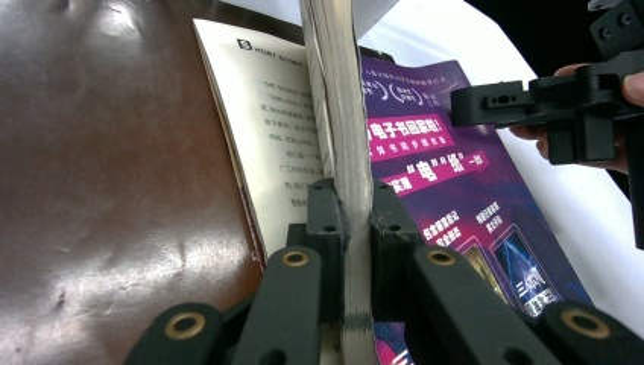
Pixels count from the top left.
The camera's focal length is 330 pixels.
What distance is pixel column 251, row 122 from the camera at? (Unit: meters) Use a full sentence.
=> In this image, the depth of pixel column 251, row 122 is roughly 0.127 metres.
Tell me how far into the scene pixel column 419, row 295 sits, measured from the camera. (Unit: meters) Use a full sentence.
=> In this image, the depth of pixel column 419, row 295 is roughly 0.064 metres.
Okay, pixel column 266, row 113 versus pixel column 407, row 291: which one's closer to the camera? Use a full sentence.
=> The nearer to the camera, of pixel column 266, row 113 and pixel column 407, row 291, is pixel column 407, row 291.
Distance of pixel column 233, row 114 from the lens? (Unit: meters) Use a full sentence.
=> Pixel column 233, row 114 is at a depth of 0.125 metres.
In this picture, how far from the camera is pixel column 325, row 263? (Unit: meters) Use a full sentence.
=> From the viewpoint of this photo, pixel column 325, row 263 is 0.075 metres away.
